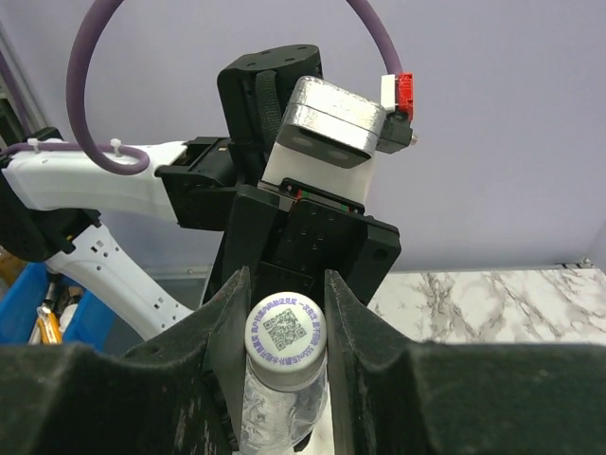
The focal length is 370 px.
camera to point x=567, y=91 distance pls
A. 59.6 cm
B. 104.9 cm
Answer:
A. 59.6 cm
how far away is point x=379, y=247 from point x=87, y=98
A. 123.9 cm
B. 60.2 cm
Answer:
B. 60.2 cm
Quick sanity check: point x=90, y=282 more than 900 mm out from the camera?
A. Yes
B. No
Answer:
B. No
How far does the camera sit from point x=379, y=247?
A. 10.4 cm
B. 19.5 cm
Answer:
B. 19.5 cm
